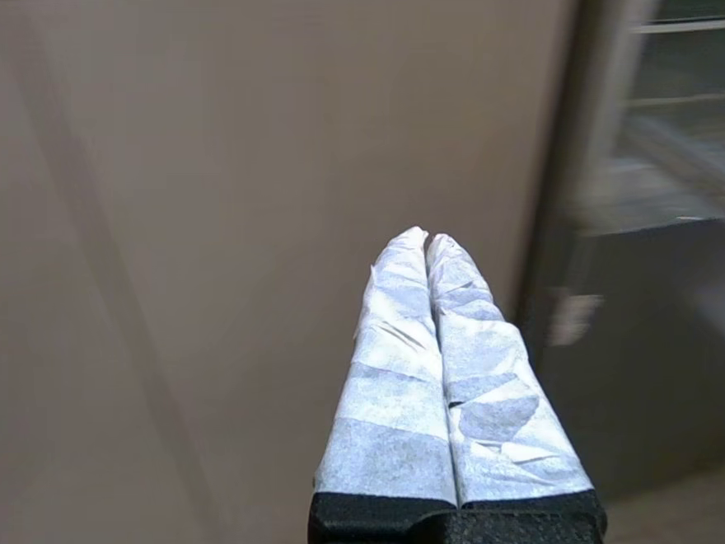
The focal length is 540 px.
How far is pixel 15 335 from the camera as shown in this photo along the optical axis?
64.3 centimetres

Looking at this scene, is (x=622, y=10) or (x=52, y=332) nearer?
(x=622, y=10)

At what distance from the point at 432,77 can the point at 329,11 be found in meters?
0.110

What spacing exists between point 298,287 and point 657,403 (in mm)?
527

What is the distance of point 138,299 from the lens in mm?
626

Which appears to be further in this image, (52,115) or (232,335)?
(232,335)

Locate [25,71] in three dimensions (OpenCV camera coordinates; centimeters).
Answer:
(-28.0, -16.7, 45.3)

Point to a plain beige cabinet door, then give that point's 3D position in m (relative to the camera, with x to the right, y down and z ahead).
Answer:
[180,226], at (-0.191, -0.047, 0.568)

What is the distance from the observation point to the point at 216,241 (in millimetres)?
585

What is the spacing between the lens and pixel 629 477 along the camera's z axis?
85.3cm

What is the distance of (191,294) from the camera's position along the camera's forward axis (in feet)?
2.068

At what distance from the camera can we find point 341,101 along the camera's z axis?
1.634ft

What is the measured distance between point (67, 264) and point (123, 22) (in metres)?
0.275

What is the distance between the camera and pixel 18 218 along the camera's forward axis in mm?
542

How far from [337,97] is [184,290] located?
11.38 inches

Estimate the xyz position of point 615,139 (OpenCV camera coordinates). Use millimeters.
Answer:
(266, -139, 560)

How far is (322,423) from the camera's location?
786mm
